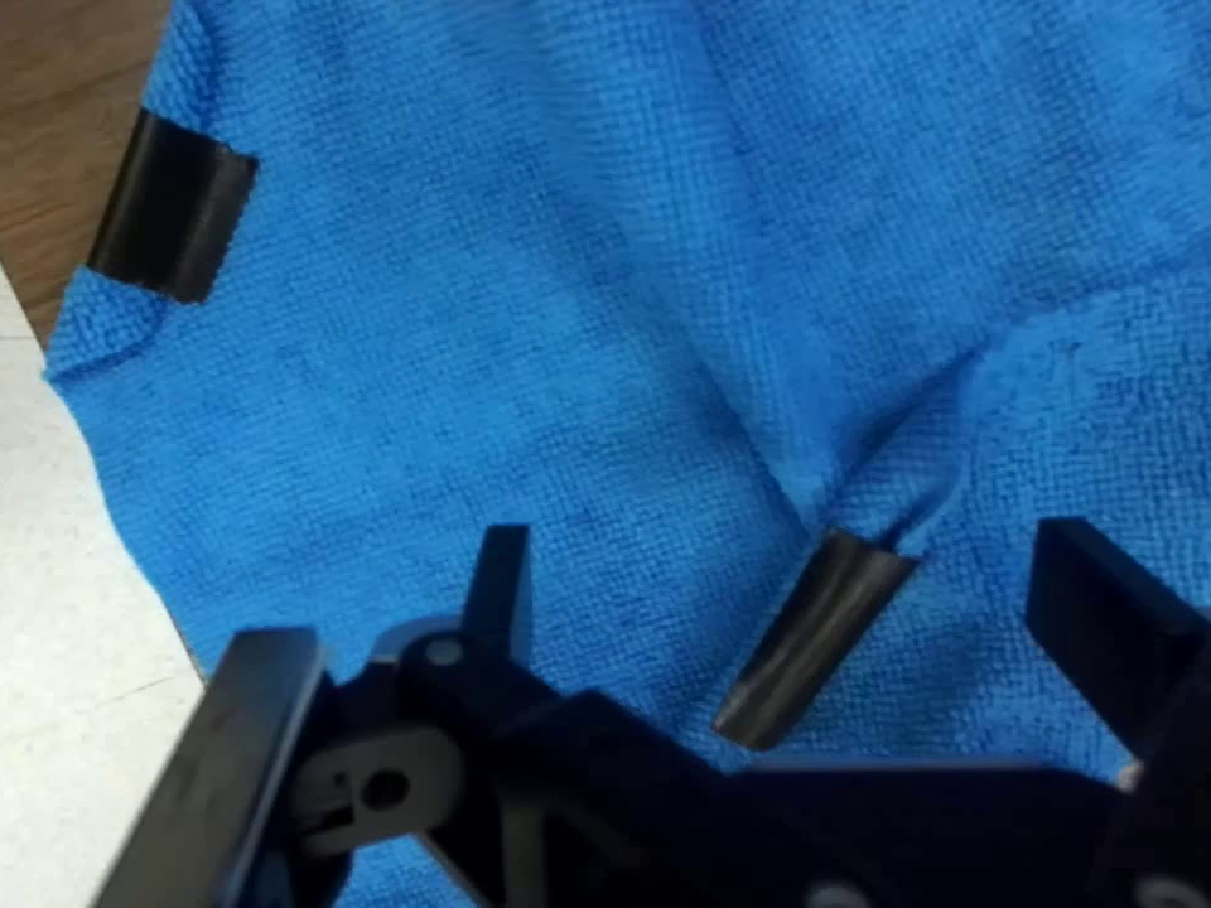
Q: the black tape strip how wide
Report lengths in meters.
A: 0.015 metres.
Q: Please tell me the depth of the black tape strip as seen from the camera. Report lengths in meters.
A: 0.180 metres.
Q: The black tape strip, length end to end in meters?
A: 0.051 metres.
